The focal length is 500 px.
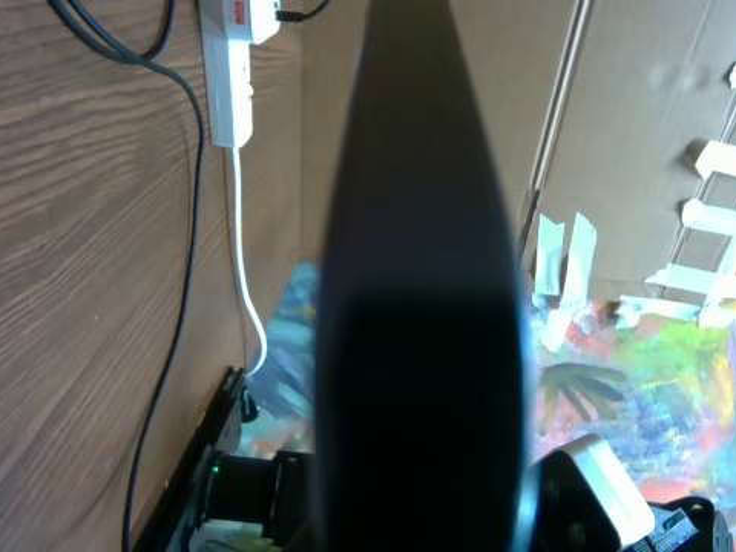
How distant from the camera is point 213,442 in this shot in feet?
1.799

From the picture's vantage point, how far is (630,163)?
2.903ft

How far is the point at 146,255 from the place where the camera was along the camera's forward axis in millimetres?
406

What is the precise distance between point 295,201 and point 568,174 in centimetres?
50.9

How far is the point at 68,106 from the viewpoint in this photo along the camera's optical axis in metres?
0.296

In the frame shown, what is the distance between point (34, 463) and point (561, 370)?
1.054 metres

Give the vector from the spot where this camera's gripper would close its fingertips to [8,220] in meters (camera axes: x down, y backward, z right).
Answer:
(-0.062, -0.170, -0.187)

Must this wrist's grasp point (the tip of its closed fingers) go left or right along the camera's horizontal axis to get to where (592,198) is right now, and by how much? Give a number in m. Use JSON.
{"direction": "right", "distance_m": 0.426}

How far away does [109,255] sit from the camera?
356 millimetres

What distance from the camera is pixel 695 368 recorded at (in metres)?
1.089

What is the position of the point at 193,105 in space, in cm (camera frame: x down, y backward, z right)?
(-14.9, -44.8, -15.0)

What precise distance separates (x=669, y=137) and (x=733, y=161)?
13.7cm

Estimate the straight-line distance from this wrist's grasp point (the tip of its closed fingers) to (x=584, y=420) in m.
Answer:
1.281

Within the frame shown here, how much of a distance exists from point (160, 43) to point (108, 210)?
0.134m

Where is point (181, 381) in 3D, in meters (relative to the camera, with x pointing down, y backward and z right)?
(0.103, -0.503, -0.180)

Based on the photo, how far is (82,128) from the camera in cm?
31.1

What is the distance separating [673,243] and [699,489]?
31.68 inches

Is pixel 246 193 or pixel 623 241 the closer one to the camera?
pixel 246 193

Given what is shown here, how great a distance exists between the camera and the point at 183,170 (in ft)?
1.480

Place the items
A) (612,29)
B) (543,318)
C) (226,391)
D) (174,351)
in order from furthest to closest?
1. (543,318)
2. (612,29)
3. (226,391)
4. (174,351)

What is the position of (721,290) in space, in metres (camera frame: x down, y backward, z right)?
(0.031, -0.985, 0.751)

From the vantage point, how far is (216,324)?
22.87 inches

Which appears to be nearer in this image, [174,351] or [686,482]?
[174,351]

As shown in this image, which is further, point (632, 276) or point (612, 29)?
point (632, 276)

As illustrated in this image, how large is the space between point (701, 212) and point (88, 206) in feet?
3.334

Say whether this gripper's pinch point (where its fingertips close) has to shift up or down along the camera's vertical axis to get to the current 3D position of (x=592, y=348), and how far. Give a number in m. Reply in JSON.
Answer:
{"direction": "down", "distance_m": 0.133}

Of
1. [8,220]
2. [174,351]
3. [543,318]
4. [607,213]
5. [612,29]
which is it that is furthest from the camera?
[543,318]
